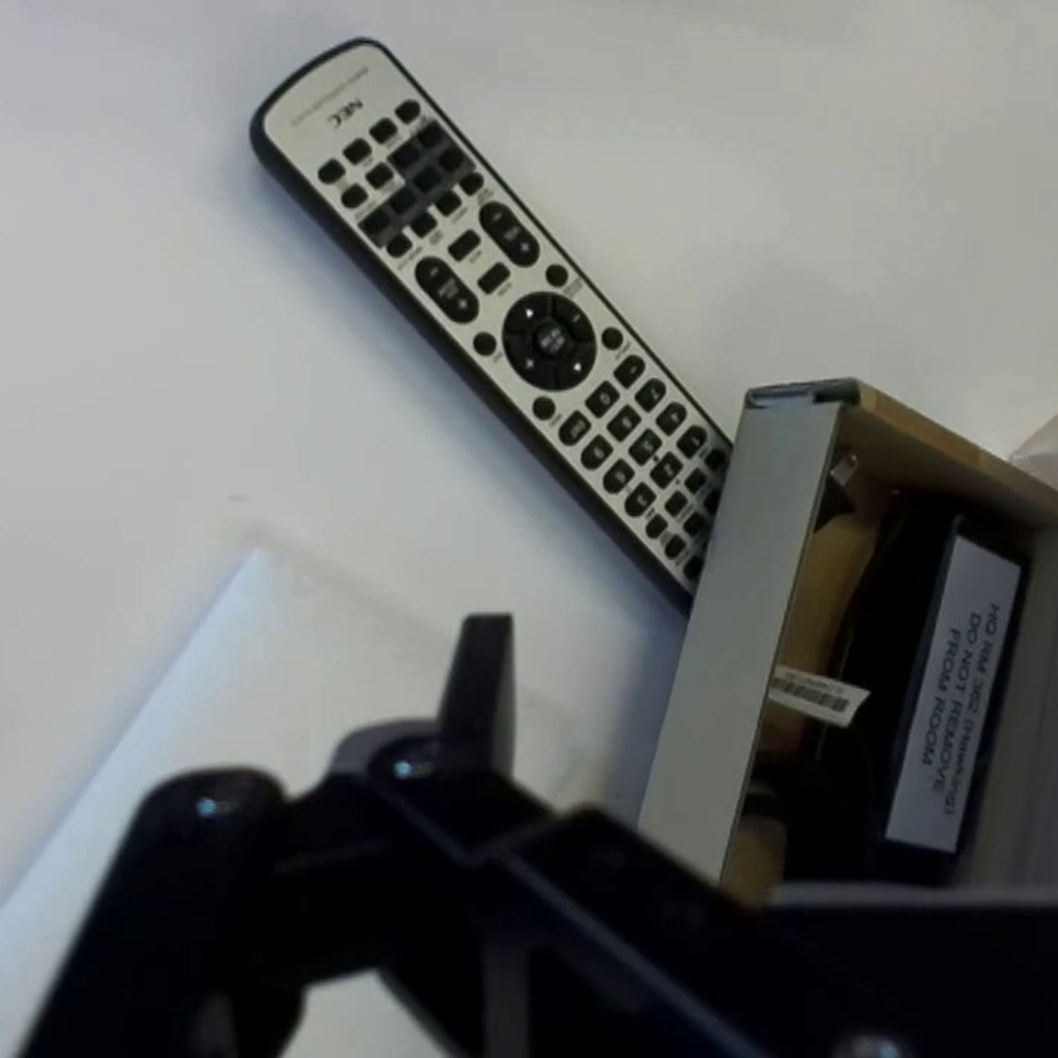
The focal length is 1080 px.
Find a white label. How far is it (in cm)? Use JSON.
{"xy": [980, 578], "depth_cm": 36.4}
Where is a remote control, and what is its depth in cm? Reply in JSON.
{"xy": [360, 144], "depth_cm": 30.6}
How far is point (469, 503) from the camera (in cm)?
33.1
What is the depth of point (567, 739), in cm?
33.8
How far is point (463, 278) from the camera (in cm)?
31.7
